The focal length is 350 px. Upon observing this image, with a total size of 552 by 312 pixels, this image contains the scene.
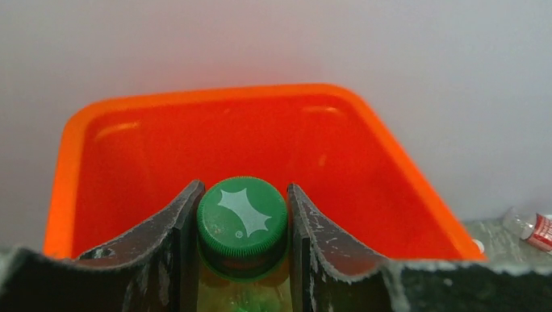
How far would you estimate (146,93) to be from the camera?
0.407 meters

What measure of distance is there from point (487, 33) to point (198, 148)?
380 millimetres

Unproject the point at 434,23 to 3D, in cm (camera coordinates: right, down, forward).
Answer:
(18.7, -15.6, 41.1)

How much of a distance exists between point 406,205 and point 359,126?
98 mm

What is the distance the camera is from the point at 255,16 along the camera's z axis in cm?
36.7

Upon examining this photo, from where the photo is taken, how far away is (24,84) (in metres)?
0.374

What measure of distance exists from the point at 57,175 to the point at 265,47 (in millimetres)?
248

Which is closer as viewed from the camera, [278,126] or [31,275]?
[31,275]

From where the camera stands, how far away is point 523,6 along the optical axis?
0.416m

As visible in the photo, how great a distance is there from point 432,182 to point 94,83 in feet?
1.886

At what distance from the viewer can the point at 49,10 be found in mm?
326

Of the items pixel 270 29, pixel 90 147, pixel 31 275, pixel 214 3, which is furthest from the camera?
pixel 270 29

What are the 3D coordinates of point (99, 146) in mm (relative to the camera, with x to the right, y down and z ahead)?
(-165, -9, 318)

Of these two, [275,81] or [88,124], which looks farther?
[275,81]

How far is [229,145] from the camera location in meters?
0.397

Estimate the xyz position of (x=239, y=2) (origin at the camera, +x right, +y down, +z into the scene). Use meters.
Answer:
(-0.038, -0.159, 0.354)

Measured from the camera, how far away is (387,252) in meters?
0.341

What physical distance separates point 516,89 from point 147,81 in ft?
1.678

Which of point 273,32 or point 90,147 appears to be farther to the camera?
point 273,32

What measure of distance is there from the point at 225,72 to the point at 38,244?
1.534ft

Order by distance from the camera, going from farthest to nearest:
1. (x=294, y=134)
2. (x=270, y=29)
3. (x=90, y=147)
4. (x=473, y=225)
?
1. (x=473, y=225)
2. (x=294, y=134)
3. (x=270, y=29)
4. (x=90, y=147)

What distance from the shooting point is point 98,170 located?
0.311 meters

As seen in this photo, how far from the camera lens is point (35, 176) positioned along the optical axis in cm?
47.3
